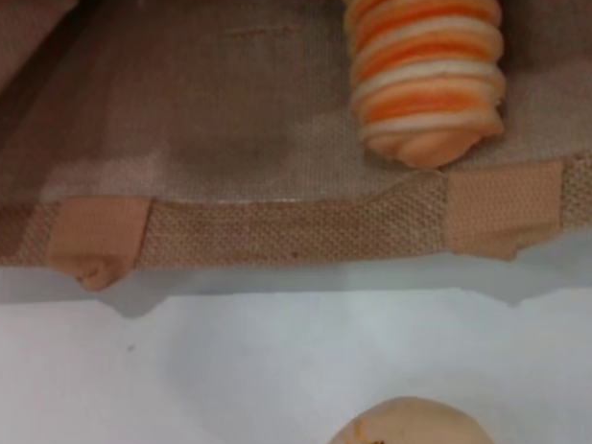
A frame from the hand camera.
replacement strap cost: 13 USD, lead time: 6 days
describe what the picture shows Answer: A close-up of brown woven fabric with tan straps along its edge, an orange-and-white ridged object lying on it, and a pale surface below.
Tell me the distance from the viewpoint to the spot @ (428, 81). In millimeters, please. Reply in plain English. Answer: Roughly 213 mm from the viewpoint.
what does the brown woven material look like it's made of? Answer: Coarse burlap-like fabric
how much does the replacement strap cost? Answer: The replacement strap costs 13 USD.
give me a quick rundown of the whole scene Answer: Coarse brown fabric fills the upper part of the view, with two tan strap pieces folded over its edge and a ridged orange and white object resting on it. Below is a pale, smooth surface, with a rounded beige object partly cut off at the bottom of the frame. The image is a bit blurry.
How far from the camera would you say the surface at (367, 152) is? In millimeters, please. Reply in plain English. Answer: It's about 248 mm away.
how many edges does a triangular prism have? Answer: Nine edges
